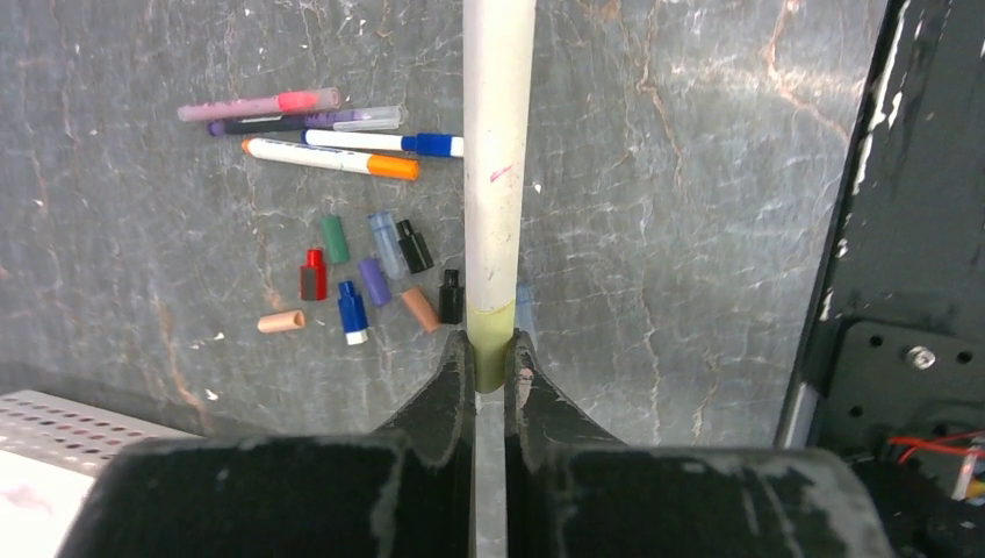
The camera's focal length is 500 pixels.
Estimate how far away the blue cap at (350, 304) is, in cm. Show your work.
Physical size ≈ 4.2 cm
Opposite edges: (345, 281), (359, 343)
Apparent size = √((359 − 345)² + (343 − 281)²) = 64 px
Distance from the camera = focal length × physical size / apparent size = 500 × 4.2 / 64 = 32.8 cm
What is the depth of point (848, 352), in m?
0.27
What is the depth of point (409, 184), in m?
0.32
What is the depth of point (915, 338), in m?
0.26
